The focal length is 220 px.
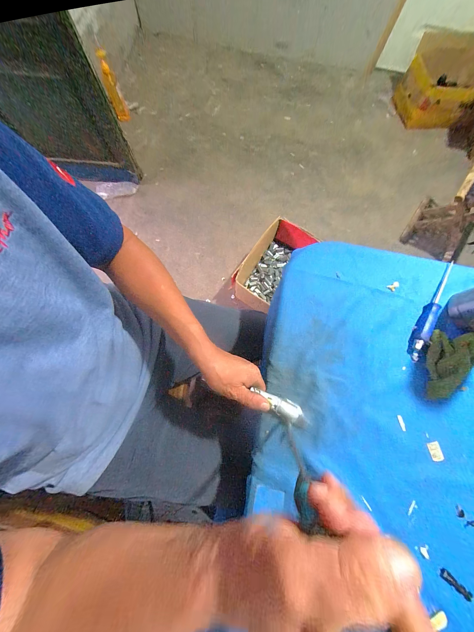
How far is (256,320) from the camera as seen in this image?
50.3cm

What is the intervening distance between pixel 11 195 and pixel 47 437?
0.897ft

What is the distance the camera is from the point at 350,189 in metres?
1.253

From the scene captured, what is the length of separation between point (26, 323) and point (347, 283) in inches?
17.88

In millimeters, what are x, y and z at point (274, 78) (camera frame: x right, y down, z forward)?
(266, -1691, 1532)

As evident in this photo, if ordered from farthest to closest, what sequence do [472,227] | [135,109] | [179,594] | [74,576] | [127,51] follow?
[135,109] → [127,51] → [472,227] → [74,576] → [179,594]

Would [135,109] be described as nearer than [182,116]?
No

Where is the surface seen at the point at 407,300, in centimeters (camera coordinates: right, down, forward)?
(30.4, -2.8, 38.6)

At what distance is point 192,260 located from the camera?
1.107 metres

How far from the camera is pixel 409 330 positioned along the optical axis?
0.374m

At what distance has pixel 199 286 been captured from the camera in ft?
3.554

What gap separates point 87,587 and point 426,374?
1.561 ft

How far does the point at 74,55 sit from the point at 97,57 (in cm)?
44.2

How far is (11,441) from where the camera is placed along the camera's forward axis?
21.0 cm

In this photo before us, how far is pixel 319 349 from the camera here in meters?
0.366

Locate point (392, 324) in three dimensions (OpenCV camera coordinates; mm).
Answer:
(274, 14, 379)

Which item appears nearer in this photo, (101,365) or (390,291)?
(101,365)

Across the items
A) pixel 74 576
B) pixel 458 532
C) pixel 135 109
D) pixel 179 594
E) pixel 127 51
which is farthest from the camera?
pixel 135 109

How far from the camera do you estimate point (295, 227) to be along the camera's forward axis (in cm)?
98.4

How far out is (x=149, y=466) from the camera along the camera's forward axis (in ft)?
1.274

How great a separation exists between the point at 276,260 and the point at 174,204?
66.1cm

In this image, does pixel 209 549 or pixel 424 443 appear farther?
pixel 424 443

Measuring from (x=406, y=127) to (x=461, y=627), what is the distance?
2.223 m
